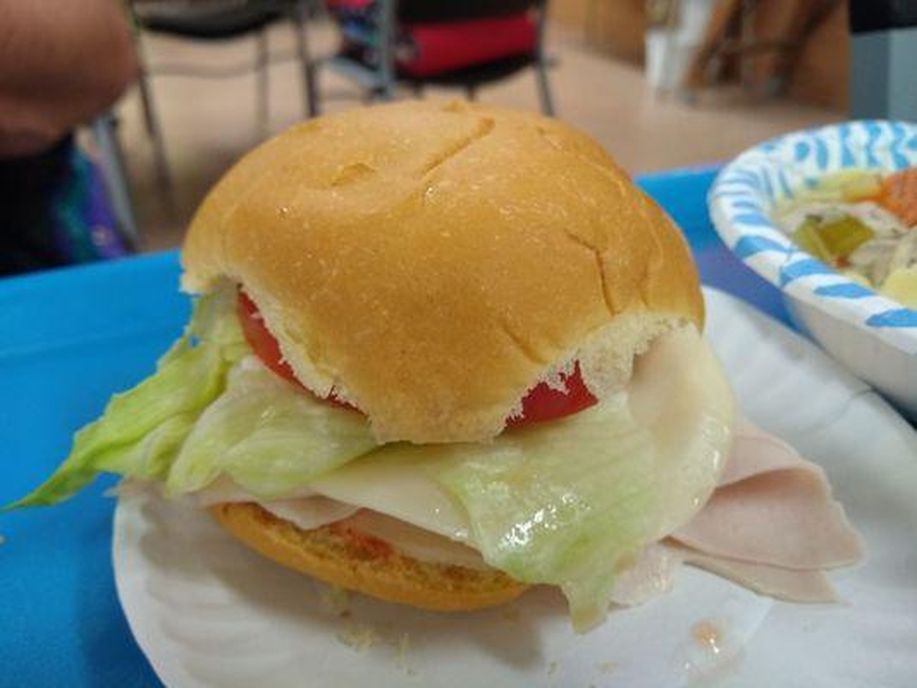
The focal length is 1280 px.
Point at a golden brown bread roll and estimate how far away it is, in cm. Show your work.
Location: (441, 262)
Endpoints: (188, 236), (699, 293)
Apparent span = √((699 − 188)² + (293 − 236)²) = 514 px
Actual span ≈ 9.8 cm
Depth = focal length × actual span / apparent span = 1280 × 9.8 / 514 = 24.4 cm
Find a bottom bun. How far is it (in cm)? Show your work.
Location: (365, 561)
Endpoints: (210, 513), (513, 599)
Apparent span = √((513 − 210)² + (599 − 513)²) = 315 px
Actual span ≈ 6.3 cm
Depth = focal length × actual span / apparent span = 1280 × 6.3 / 315 = 25.6 cm
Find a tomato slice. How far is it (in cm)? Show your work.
Location: (532, 403)
Endpoints: (246, 337), (594, 403)
Apparent span = √((594 − 246)² + (403 − 337)²) = 354 px
Actual span ≈ 6.9 cm
Depth = focal length × actual span / apparent span = 1280 × 6.9 / 354 = 24.9 cm
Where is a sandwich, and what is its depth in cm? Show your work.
Location: (458, 377)
Endpoints: (183, 288), (850, 528)
Apparent span = √((850 − 183)² + (528 − 288)²) = 709 px
Actual span ≈ 13.9 cm
Depth = focal length × actual span / apparent span = 1280 × 13.9 / 709 = 25.1 cm
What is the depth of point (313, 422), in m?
0.253
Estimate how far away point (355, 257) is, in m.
0.240
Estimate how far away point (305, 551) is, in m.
0.256
